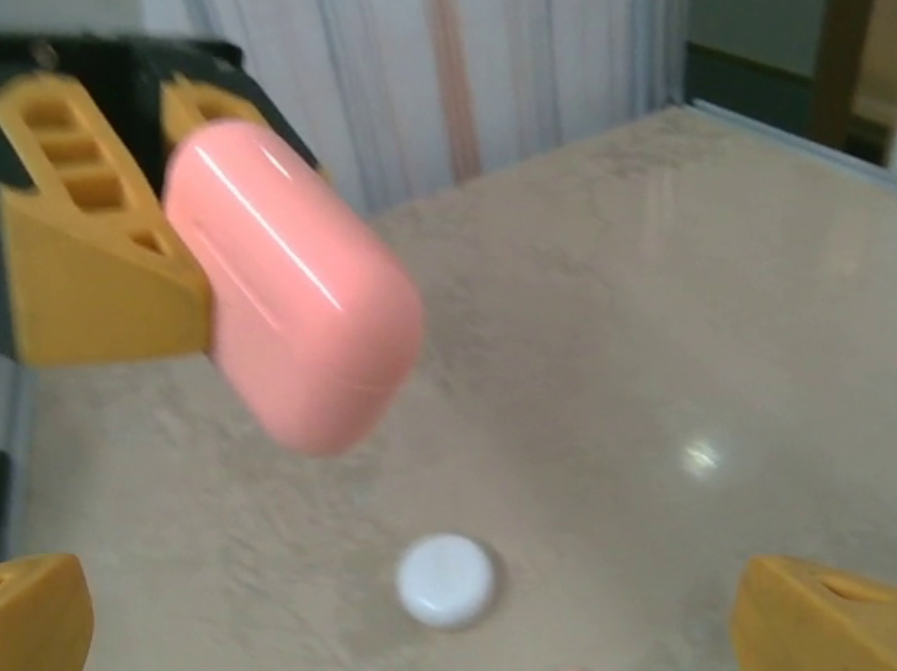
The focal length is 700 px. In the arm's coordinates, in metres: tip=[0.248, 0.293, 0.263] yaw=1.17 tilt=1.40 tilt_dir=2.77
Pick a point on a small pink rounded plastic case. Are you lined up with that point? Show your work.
Small pink rounded plastic case: pixel (320, 313)
Going straight down, the gripper lands: below the picture
Error right in the picture ≈ -0.011 m
Error up in the picture ≈ 0.032 m
Picture right, in the arm's axes = (cos(yaw), sin(yaw)) = (cos(1.17), sin(1.17)) = (0.390, 0.921)
Picture up, in the arm's axes = (-sin(yaw), cos(yaw)) = (-0.921, 0.390)
Move = error right · picture right + error up · picture up = -0.011 · (0.390, 0.921) + 0.032 · (-0.921, 0.390) = (-0.034, 0.002) m
New position = tip + move = (0.248, 0.293) + (-0.034, 0.002) = (0.214, 0.295) m
Length of the move = √((-0.034)² + 0.002²) = 0.034 m
Lined up (within 0.02 m)? 0.034 ≥ 0.02, so no
